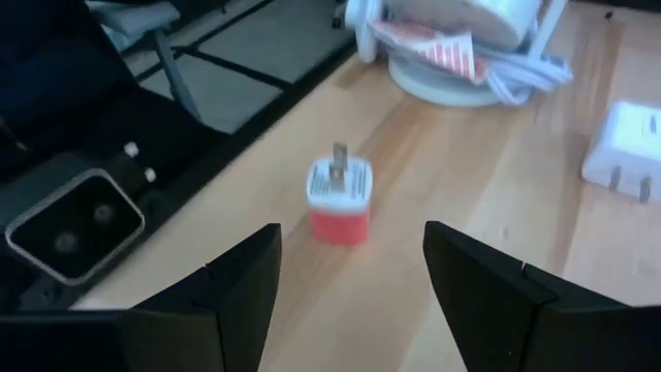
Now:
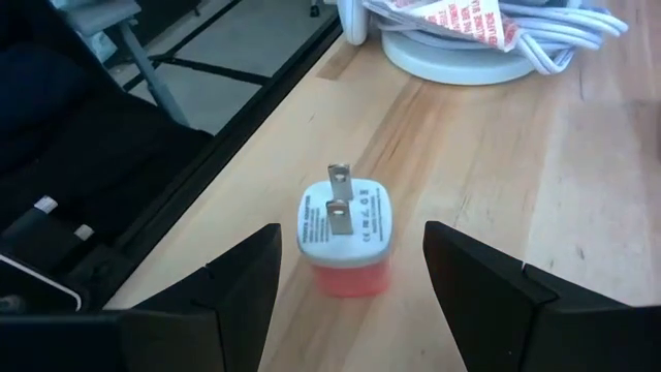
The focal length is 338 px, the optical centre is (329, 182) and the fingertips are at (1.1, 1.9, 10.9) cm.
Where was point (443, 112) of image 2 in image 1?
[426, 124]
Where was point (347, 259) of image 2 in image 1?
[338, 209]
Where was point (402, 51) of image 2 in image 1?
[402, 72]
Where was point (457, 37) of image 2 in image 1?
[441, 69]
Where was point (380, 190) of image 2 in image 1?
[367, 167]
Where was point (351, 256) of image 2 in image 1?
[342, 207]
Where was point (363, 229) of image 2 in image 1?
[352, 190]
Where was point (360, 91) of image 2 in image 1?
[365, 100]
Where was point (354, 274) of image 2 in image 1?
[342, 222]
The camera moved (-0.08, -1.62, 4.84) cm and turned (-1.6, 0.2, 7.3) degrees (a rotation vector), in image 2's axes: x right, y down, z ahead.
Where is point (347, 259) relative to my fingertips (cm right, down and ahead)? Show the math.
Match in image 1: (338, 209)
Lens distortion: small
Without the rotation = (338, 209) rotated by (1.6, -0.2, -7.3) degrees = (340, 198)
Parallax in y = 198 - 259 = -61 px
Pixels from centre = 198 - 182 = 16 px
Depth = (focal length · move down - pixels from centre · move ahead) / parallax = (338 · (-1.62) - 16 · 4.84) / (-61) = (-547.56 - 77.44) / (-61) = -625 / (-61) = 10.2 cm
Right of the camera = (x - centre x) · depth / focal length = (347 - 329) · 10.2 / 338 = 0.5 cm
Down from the camera = (y - centre y) · depth / focal length = (259 - 182) · 10.2 / 338 = 2.3 cm
From the fingertips = (right, down, depth) - fingertips = (0.5, 2.3, 10.2) - (1.1, 1.9, 10.9) = (-0.6, 0.4, -0.7) cm
Between the fingers? yes
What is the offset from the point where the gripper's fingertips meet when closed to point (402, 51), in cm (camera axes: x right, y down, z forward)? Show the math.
Match in image 1: (402, 72)
Lens distortion: small
Without the rotation = (402, 72) rotated by (1.6, -0.2, -7.3) degrees = (386, 53)
Parallax in x = 386 - 402 = -16 px
Pixels from centre = 386 - 329 = 57 px
Depth = (focal length · move right - pixels from centre · move ahead) / parallax = (338 · (-0.08) - 57 · 4.84) / (-16) = (-27.04 - 275.88) / (-16) = -302.92 / (-16) = 18.9 cm
Right of the camera = (x - centre x) · depth / focal length = (402 - 329) · 18.9 / 338 = 4.1 cm
Down from the camera = (y - centre y) · depth / focal length = (51 - 182) · 18.9 / 338 = -7.3 cm
From the fingertips = (right, down, depth) - fingertips = (4.1, -7.3, 18.9) - (1.1, 1.9, 10.9) = (3.0, -9.2, 8.0) cm
Between the fingers? no
